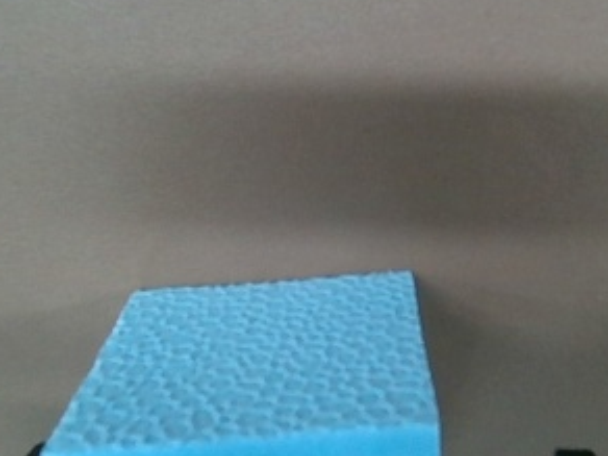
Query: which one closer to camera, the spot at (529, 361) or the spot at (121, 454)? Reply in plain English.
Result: The spot at (121, 454) is in front.
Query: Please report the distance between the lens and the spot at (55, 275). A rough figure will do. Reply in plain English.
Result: It's roughly 17 cm from the lens.
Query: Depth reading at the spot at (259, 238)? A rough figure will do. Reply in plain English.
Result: 17 cm.
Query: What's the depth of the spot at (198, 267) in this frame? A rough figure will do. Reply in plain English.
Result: I'd estimate 17 cm.
